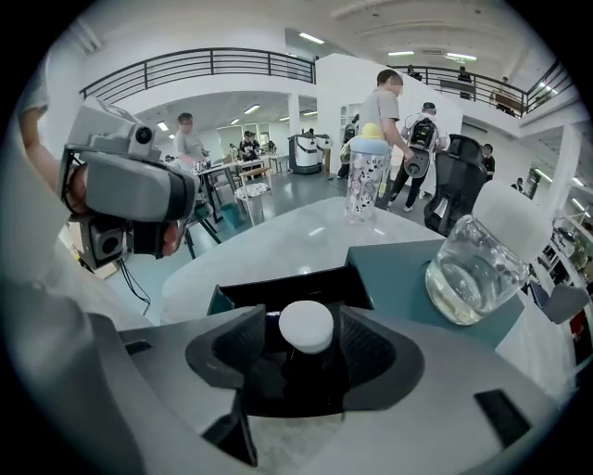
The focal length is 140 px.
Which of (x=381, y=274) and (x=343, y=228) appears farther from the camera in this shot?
(x=343, y=228)

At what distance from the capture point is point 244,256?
305 mm

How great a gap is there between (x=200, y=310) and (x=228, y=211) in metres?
1.590

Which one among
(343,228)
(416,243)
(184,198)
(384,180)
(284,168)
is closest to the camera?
(184,198)

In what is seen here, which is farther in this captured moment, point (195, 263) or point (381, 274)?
point (195, 263)

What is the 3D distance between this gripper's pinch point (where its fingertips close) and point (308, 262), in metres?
0.178

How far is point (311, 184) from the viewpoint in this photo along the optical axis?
297.0 cm

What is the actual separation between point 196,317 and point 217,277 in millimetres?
88

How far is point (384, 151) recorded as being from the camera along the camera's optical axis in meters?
0.235

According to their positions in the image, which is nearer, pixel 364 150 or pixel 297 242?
pixel 364 150

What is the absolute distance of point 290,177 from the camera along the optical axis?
136.33 inches

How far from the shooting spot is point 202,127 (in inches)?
124.02

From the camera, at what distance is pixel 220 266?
0.282 m

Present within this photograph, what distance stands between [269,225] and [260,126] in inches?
203.46

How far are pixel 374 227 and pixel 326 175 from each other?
357.4 cm

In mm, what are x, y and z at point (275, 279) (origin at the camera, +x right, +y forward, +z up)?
(-26, 152, -47)

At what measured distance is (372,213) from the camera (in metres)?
0.338

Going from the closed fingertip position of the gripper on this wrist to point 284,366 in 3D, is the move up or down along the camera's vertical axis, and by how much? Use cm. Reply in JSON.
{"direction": "down", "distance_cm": 9.7}

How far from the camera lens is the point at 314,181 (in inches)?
123.92

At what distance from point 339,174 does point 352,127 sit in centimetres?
115.6

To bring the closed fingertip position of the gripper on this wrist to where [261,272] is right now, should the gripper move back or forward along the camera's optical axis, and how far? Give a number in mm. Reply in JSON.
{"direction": "forward", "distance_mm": 161}

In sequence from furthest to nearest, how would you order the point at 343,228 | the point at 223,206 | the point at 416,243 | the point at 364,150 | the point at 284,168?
the point at 284,168 > the point at 223,206 > the point at 343,228 > the point at 364,150 > the point at 416,243

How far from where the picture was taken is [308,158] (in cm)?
332.5

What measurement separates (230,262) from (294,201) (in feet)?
6.883

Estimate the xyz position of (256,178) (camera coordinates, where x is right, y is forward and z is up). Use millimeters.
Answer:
(-1055, 3207, 1467)

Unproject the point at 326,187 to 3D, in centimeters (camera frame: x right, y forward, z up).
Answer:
(56.8, 275.6, 103.6)

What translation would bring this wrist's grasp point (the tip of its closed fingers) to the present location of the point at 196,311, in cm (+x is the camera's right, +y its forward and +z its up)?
(-17.5, 9.3, -7.7)
